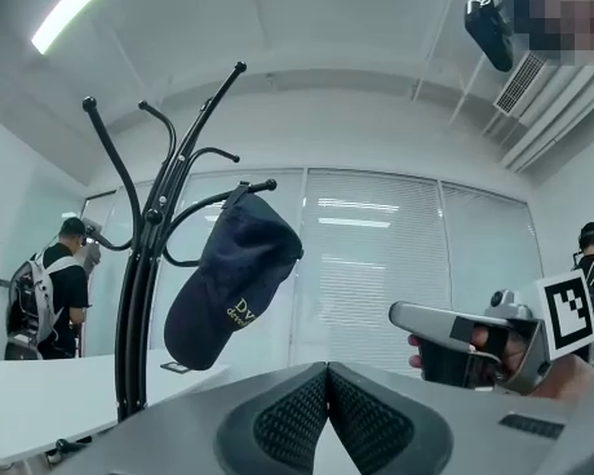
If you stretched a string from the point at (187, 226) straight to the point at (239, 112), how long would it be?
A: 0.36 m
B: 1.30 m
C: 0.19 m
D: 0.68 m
B
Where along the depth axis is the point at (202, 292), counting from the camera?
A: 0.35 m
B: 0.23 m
B
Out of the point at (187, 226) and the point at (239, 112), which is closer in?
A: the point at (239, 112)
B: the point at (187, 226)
B
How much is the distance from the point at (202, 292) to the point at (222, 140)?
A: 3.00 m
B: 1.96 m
B
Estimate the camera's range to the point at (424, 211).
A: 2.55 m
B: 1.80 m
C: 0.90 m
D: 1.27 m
D
